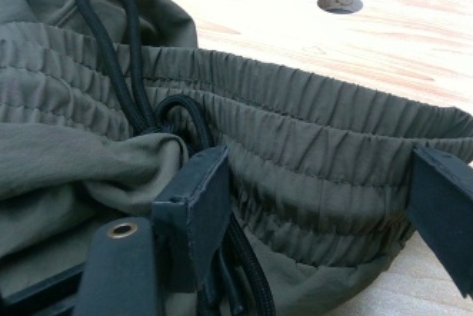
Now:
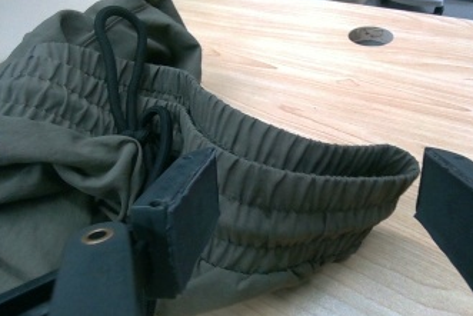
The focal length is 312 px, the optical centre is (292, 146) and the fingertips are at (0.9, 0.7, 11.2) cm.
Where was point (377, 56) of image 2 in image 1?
[346, 24]
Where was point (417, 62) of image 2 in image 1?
[386, 31]
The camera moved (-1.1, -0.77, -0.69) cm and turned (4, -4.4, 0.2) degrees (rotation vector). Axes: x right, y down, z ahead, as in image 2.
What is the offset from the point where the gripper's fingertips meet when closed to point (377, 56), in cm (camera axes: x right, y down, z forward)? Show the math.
In image 1: (346, 24)
Lens distortion: small
Corrected for the turn = (346, 24) rotated by (-4, 4.4, -0.2) degrees = (369, 47)
Disparity in y = 47 - 56 = -9 px, too small to triangulate
Depth by eye ≈ 31.7 cm
Right of the camera ≈ 8.8 cm
Down from the camera ≈ -9.2 cm
From the fingertips = (right, down, depth) - fingertips = (8.8, -9.2, 31.7) - (0.9, 0.7, 11.2) = (7.9, -9.9, 20.5) cm
If I closed now, would that point be between the fingertips? no
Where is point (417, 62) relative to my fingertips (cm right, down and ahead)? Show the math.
In image 1: (386, 31)
Lens distortion: small
Corrected for the turn = (386, 31) rotated by (-4, 4.4, -0.2) degrees = (410, 52)
Disparity in y = 52 - 62 = -10 px
Pixels from centre = 52 - 146 = -94 px
Depth = (focal length × move down - pixels from centre × move ahead) / disparity = (312 × (-0.77) - (-94) × (-0.69)) / (-10) = (-240.24 - 64.86) / (-10) = -305.1 / (-10) = 30.5 cm
Right of the camera ≈ 12.4 cm
Down from the camera ≈ -8.3 cm
From the fingertips = (right, down, depth) - fingertips = (12.4, -8.3, 30.5) - (0.9, 0.7, 11.2) = (11.5, -9.0, 19.3) cm
If I closed now, would that point be between the fingertips? no
